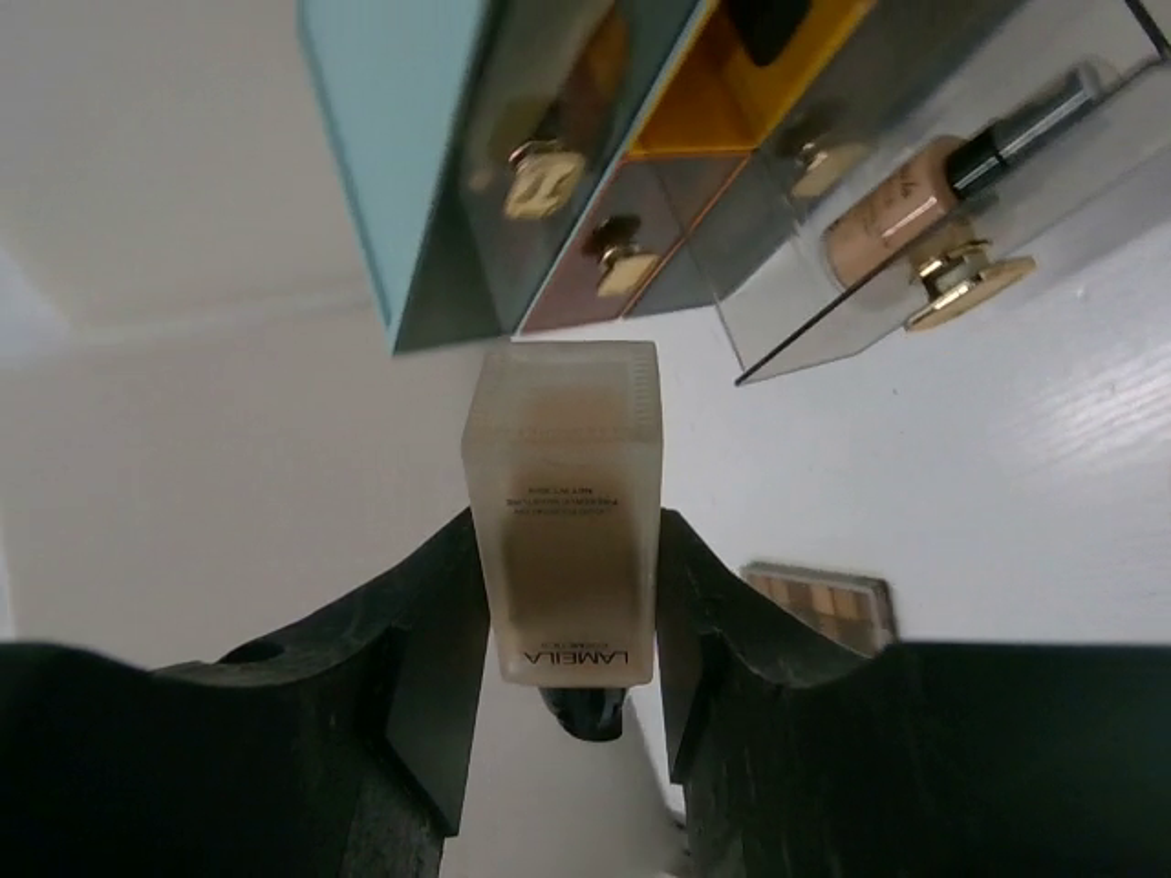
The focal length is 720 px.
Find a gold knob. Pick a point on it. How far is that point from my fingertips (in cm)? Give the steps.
Where the fingertips would meet: at (573, 526), depth ≈ 14.9 cm
Gold knob: at (546, 169), depth ≈ 27.4 cm
Forward = object depth − fingertip depth = 27.4 − 14.9 = 12.5 cm
Right of the fingertips ≈ -1.5 cm
Down from the fingertips ≈ -12.0 cm
Distance = √(forward² + right² + down²) = √(12.5² + (-1.5)² + (-12.0)²) = 17.4 cm
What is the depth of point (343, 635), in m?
0.08
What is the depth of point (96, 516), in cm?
72.5
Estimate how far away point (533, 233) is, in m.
0.33
